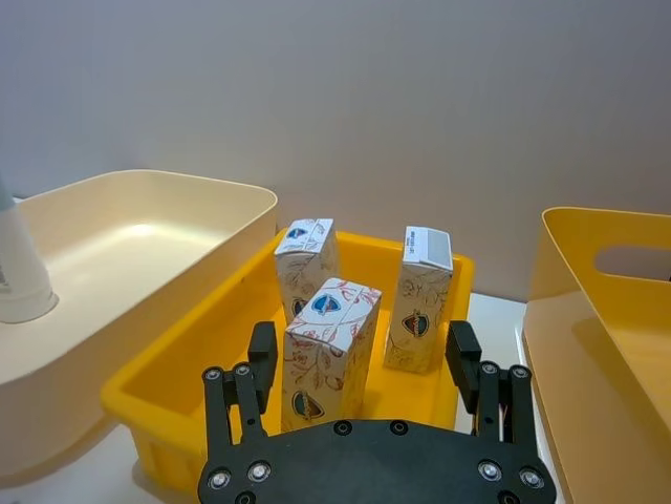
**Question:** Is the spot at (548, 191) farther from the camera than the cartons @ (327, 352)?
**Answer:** yes

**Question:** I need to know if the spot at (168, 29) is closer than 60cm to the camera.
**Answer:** yes

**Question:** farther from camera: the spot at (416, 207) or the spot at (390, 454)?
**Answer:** the spot at (416, 207)

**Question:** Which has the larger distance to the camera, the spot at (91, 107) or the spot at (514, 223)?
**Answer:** the spot at (91, 107)

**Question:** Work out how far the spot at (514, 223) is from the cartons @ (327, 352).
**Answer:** 27.1cm

